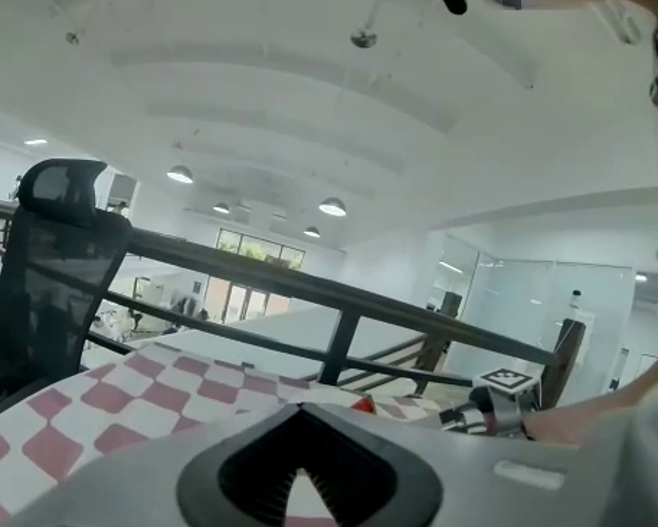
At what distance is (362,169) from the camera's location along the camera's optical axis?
451.9 centimetres

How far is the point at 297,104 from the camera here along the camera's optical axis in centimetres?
331.0

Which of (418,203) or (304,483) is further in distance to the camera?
(418,203)

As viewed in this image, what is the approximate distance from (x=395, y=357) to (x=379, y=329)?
1.447 feet

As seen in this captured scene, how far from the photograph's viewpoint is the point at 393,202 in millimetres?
4684

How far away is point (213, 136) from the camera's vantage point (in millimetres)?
4012

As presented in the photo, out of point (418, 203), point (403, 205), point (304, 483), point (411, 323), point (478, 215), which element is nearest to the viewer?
point (304, 483)

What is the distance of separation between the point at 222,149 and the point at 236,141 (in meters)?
0.457

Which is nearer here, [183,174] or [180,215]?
[183,174]

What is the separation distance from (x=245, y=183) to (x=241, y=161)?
0.745 meters

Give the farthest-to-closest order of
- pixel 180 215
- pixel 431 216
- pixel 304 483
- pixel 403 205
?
pixel 180 215, pixel 403 205, pixel 431 216, pixel 304 483

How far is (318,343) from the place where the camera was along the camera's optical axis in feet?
6.441

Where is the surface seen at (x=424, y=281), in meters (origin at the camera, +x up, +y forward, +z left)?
(-0.264, 3.545, -1.571)

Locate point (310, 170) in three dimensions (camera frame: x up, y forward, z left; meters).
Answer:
(2.096, 4.836, 0.378)

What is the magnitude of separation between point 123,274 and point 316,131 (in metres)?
5.055

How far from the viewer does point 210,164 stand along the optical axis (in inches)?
183.63

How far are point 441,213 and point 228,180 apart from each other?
4.820m

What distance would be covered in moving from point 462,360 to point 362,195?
4113mm

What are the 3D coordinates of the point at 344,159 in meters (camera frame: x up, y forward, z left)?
(2.108, 4.355, -0.351)

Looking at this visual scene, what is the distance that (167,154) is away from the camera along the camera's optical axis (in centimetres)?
428.1

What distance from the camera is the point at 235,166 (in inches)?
185.60

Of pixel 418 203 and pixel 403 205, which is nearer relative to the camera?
pixel 418 203

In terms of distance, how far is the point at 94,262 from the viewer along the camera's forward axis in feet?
1.176
